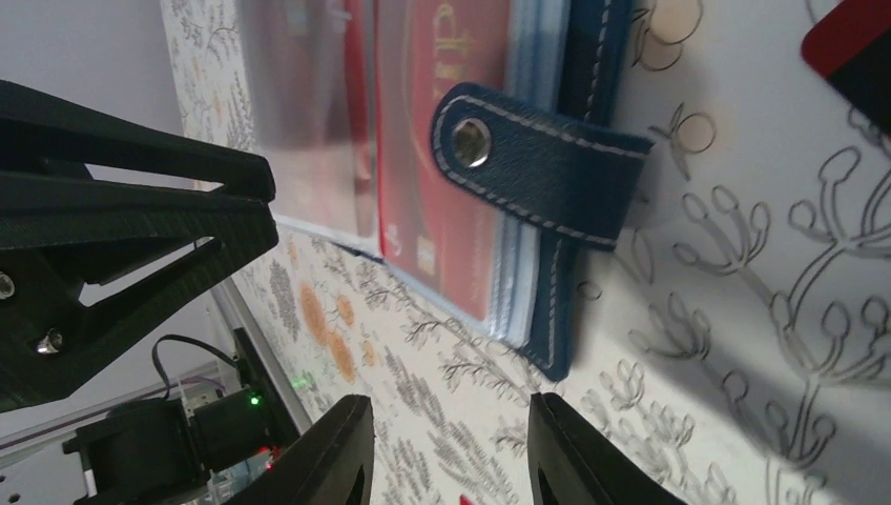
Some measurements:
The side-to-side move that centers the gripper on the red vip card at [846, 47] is 0.05 m to the right.
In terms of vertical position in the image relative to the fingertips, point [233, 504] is further down.
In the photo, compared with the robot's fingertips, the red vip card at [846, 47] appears higher.
